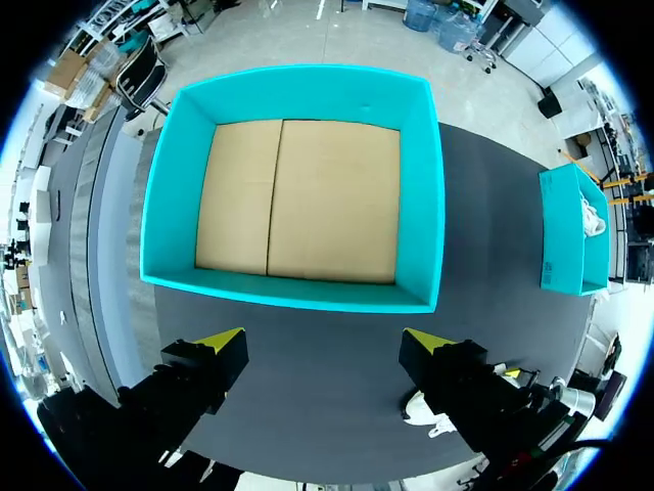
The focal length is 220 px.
Give an estimate of the distance between the spot at pixel 243,182 and the spot at pixel 486,205.
A) 0.327 meters
B) 0.462 meters
B
How far does the spot at pixel 394,98 lie from the point of view of this shot?
A) 0.251 meters
B) 0.131 meters
A
Please report the distance between the lens and the spot at pixel 486,205.
A) 0.335 meters
B) 0.650 meters
A
How long would a straight line from the spot at pixel 458,316 to the spot at pixel 341,190 be?
A) 0.316 meters
B) 0.175 meters
A
What distance separates the spot at pixel 241,420 from the camera?
A) 0.359 meters
B) 0.176 meters
A
